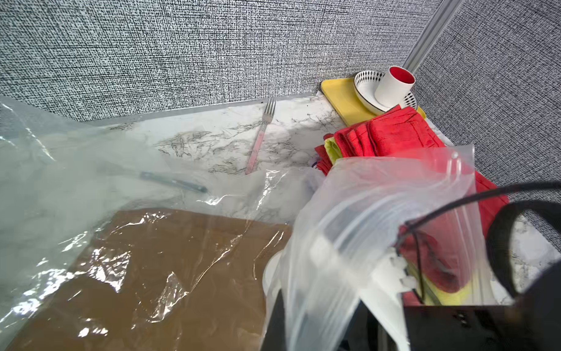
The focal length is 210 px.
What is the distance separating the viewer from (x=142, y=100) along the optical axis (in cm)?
45.0

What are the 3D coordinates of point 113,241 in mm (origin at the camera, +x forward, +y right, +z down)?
(305, -246, 91)

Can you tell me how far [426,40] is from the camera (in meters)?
0.660

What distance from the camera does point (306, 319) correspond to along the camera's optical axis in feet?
0.242

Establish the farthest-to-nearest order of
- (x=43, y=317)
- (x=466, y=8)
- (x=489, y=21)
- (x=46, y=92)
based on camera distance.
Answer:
(x=466, y=8) → (x=489, y=21) → (x=46, y=92) → (x=43, y=317)

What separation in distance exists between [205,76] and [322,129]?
0.300 metres

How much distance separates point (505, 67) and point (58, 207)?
986 millimetres

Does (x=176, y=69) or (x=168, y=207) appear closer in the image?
(x=168, y=207)

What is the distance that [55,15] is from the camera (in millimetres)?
322

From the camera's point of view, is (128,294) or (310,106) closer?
(128,294)

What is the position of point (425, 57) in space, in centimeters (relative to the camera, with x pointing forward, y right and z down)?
(68.1, 48.2, -36.6)

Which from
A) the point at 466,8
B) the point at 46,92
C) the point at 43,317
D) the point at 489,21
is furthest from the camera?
the point at 466,8

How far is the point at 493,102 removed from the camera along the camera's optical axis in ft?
1.816

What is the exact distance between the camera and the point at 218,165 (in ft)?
1.344

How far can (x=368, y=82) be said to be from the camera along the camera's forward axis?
2.142ft

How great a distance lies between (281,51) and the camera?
510mm

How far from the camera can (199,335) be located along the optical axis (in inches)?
10.41

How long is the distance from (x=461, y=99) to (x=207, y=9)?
0.725 metres

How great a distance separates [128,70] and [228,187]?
0.287m

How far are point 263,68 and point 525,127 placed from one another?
0.681 m

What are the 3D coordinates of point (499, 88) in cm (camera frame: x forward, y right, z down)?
(54.0, 58.6, -21.9)

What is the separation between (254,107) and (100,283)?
421 millimetres

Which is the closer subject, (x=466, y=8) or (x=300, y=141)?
(x=300, y=141)
